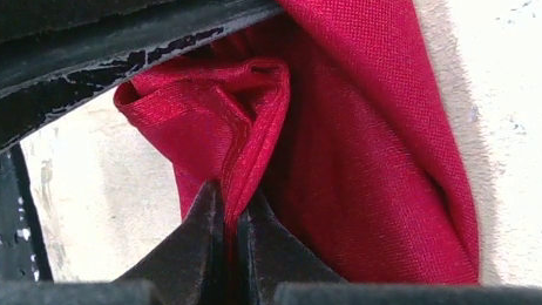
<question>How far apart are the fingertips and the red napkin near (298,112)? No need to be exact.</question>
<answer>4 cm.</answer>
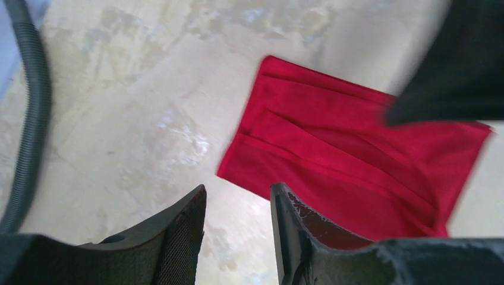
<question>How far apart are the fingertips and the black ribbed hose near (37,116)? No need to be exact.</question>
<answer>35 cm.</answer>
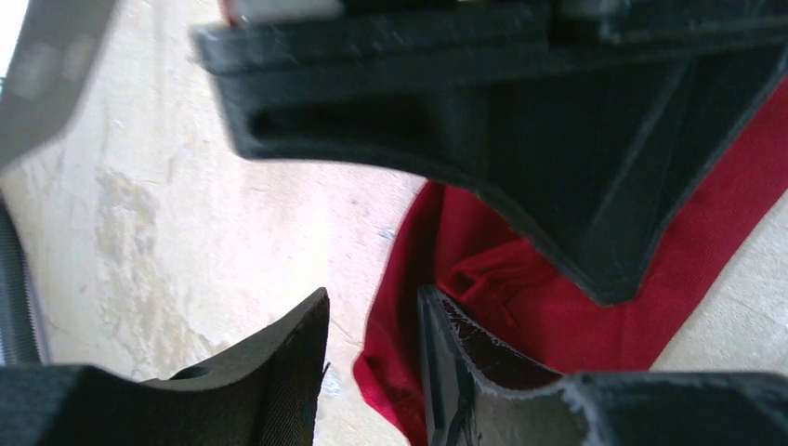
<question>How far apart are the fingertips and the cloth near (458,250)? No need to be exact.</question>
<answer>3 cm.</answer>
